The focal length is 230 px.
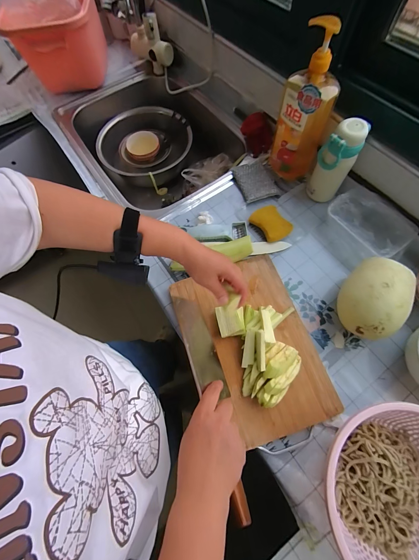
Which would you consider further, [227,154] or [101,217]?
[227,154]

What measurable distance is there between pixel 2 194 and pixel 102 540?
31.8 centimetres

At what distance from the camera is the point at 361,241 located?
50.0 cm

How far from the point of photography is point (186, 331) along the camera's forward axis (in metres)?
0.491

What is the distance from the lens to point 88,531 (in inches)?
6.83

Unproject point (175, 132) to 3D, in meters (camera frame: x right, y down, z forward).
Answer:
(-0.124, -0.541, 0.860)

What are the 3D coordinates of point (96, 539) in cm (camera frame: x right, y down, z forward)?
(-8.7, 19.9, 17.9)

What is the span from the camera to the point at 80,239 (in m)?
0.300

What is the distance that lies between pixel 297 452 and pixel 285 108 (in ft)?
2.235

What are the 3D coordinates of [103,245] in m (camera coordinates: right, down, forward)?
(-0.143, -0.047, 0.315)

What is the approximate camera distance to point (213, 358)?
46.6 centimetres

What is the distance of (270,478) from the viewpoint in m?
0.461

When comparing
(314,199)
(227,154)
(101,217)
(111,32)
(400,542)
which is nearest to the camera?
(101,217)

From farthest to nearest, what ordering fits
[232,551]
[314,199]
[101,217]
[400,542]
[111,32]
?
[111,32]
[314,199]
[232,551]
[400,542]
[101,217]

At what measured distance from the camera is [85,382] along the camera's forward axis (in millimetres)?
244

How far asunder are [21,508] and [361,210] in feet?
2.242

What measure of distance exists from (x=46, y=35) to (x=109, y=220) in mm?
772

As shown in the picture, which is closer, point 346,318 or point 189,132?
point 346,318

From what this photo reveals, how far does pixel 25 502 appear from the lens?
5.86 inches

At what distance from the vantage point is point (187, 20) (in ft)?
2.445

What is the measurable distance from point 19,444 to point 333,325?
0.505 meters

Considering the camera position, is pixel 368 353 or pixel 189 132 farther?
pixel 189 132

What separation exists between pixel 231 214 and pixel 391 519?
626 mm
